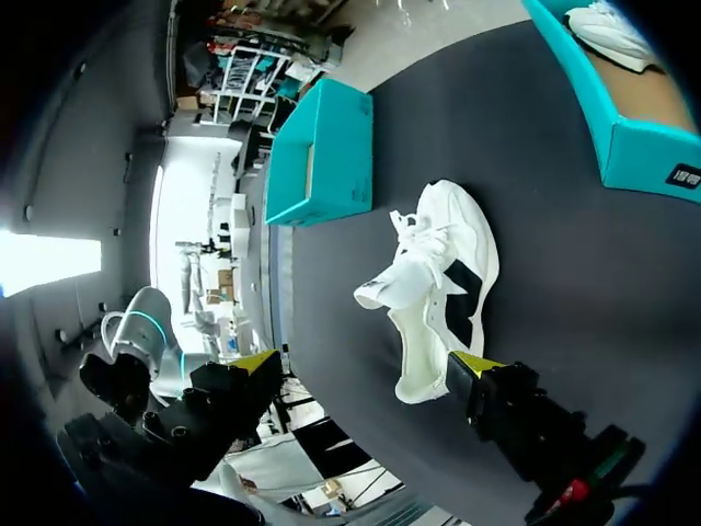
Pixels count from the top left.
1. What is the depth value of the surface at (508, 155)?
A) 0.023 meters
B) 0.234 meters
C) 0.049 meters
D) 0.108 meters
B
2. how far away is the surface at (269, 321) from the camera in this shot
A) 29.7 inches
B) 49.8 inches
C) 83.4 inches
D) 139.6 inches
B
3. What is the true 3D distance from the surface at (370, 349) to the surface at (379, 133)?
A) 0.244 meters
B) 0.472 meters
B
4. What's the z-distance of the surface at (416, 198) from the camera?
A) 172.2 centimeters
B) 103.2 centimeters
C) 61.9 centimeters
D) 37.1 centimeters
D
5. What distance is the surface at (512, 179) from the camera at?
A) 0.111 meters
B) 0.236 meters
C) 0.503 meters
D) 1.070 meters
B
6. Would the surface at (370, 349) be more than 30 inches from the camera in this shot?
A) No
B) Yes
A
